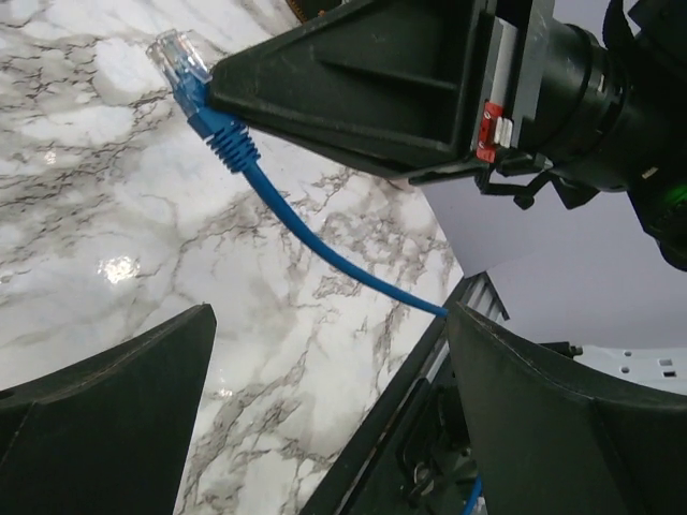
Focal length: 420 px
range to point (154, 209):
278 millimetres
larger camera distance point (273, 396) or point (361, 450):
point (361, 450)
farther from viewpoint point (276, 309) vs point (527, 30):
point (276, 309)
